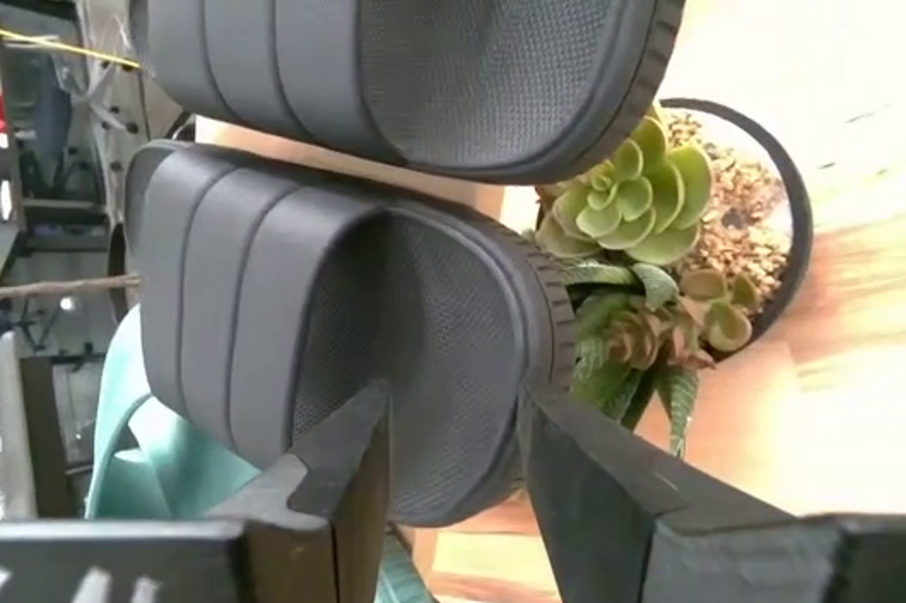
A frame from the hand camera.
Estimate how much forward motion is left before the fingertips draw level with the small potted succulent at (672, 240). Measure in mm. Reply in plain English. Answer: To be level with the small potted succulent at (672, 240), the gripper must still advance 91 millimeters.
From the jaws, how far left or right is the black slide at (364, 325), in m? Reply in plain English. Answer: To line the gripper up with the black slide at (364, 325), it needs to move 0.022 meters to the left.
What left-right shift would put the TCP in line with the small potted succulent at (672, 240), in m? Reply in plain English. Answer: In the left-right direction, the small potted succulent at (672, 240) is displaced from the claw by 0.079 meters to the right.
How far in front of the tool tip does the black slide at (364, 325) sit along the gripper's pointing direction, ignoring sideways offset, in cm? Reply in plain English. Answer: In the gripper's forward direction, the gap from the tips to the black slide at (364, 325) measures 2.9 centimeters.
